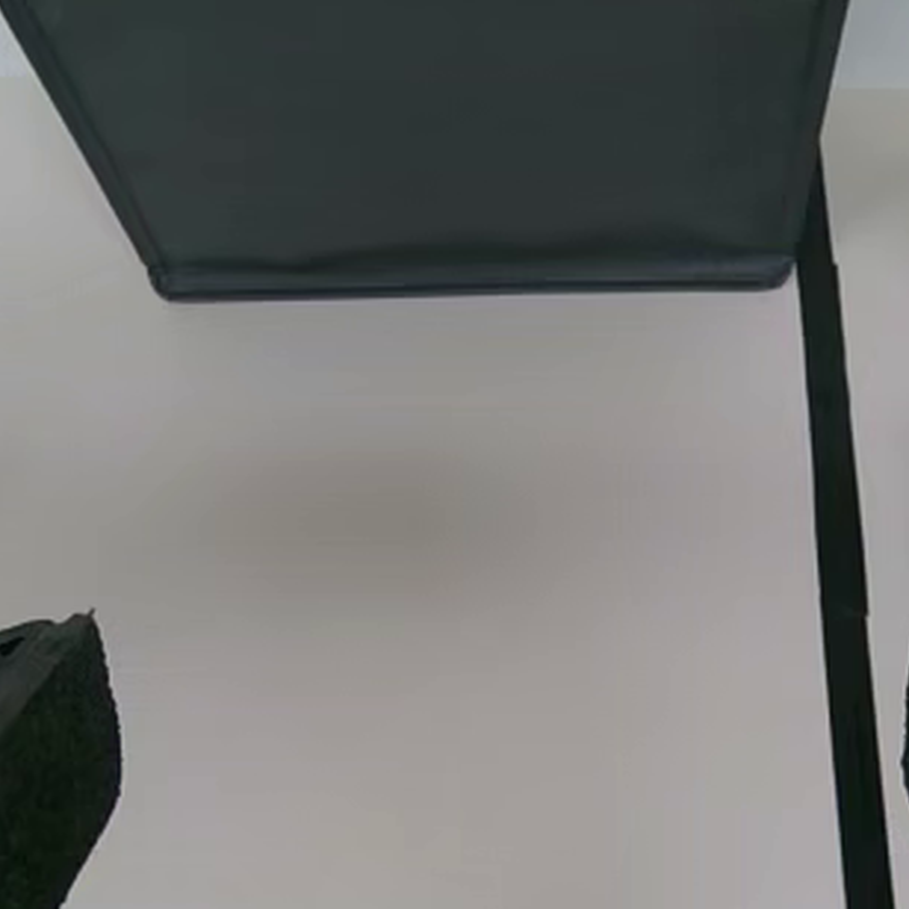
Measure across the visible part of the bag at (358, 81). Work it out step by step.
Real size: about 28.7 cm
Endpoints: (42, 81), (827, 81)
Size in pixels = 827 - 42 = 785 px
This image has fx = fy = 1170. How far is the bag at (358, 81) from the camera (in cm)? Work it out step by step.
Distance = focal length * real size / size in pixels = 1170 * 28.7 / 785 = 42.8 cm
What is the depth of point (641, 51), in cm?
41.4
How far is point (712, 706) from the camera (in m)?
0.453
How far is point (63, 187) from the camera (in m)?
0.557
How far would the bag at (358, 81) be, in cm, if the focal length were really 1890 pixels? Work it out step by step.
Distance = focal length * real size / size in pixels = 1890 * 28.7 / 785 = 69.1 cm
